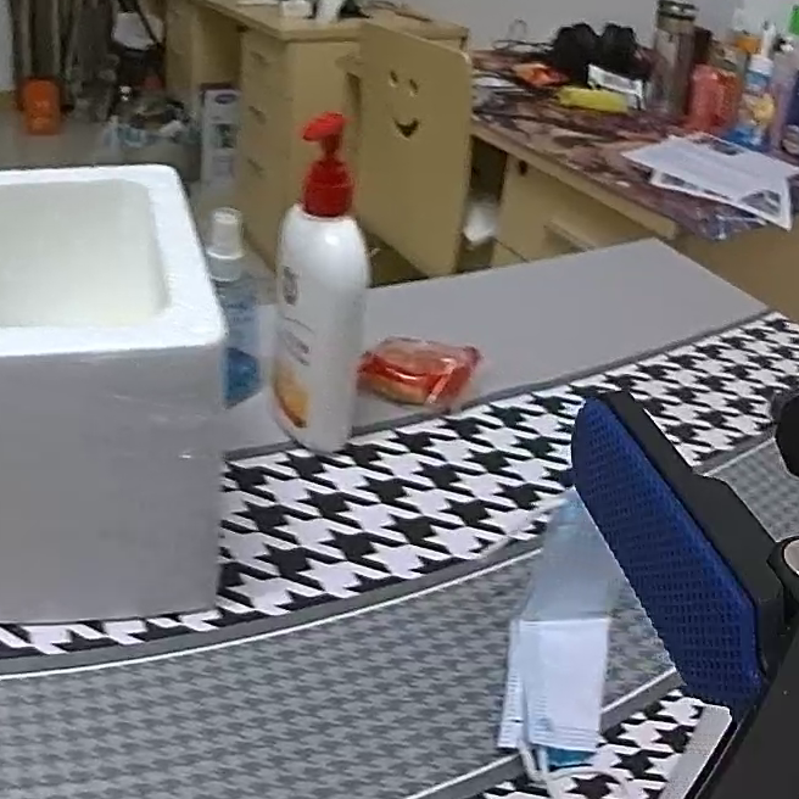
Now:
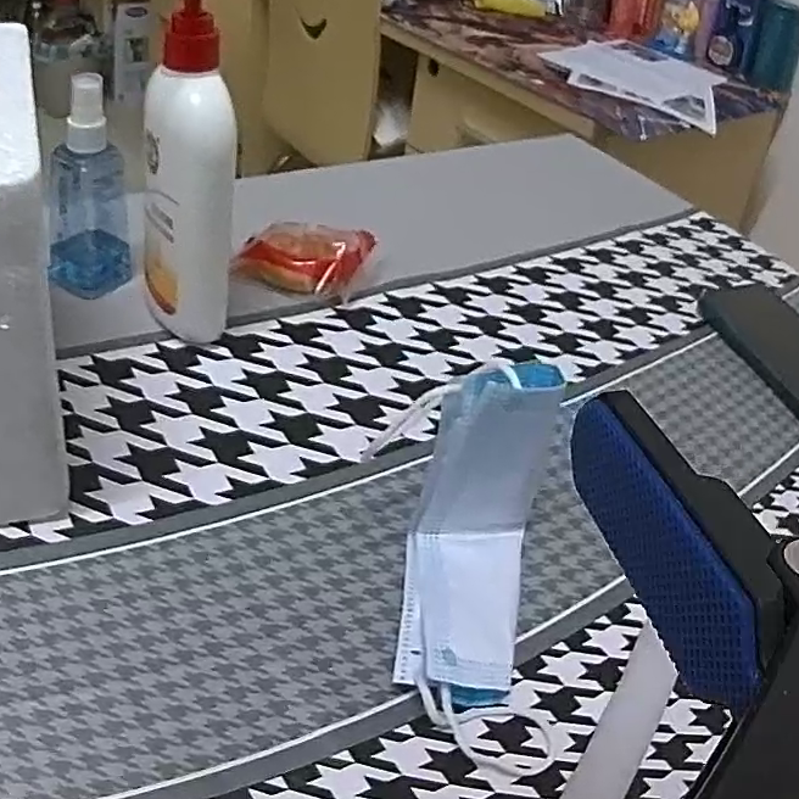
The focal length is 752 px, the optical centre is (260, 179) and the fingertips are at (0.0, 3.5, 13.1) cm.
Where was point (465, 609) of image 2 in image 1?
[560, 684]
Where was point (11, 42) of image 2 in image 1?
[167, 188]
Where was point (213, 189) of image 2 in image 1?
[348, 322]
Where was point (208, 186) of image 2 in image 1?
[343, 319]
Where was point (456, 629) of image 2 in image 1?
[551, 700]
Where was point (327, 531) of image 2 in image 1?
[442, 620]
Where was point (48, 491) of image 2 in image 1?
[198, 587]
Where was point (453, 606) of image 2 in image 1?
[549, 682]
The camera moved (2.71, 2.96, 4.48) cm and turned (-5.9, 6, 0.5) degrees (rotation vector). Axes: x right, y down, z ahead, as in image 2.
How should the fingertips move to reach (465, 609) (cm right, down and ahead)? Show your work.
Match in image 1: (560, 684)
Lens distortion: too large to triangulate
Depth ~ 23.9 cm
Right of the camera ~ 7.6 cm
Down from the camera ~ 16.0 cm
Offset = (right, down, depth) - fingertips = (7.6, 16.0, 23.9) - (0.0, 3.5, 13.1) = (7.6, 12.5, 10.8) cm
Between the fingers? no
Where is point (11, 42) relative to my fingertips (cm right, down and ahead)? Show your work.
Match in image 1: (167, 188)
Lens distortion: too large to triangulate
Depth ~ 33.4 cm
Right of the camera ~ -11.6 cm
Down from the camera ~ -6.4 cm
Offset = (right, down, depth) - fingertips = (-11.6, -6.4, 33.4) - (0.0, 3.5, 13.1) = (-11.6, -9.9, 20.3) cm
Between the fingers? no
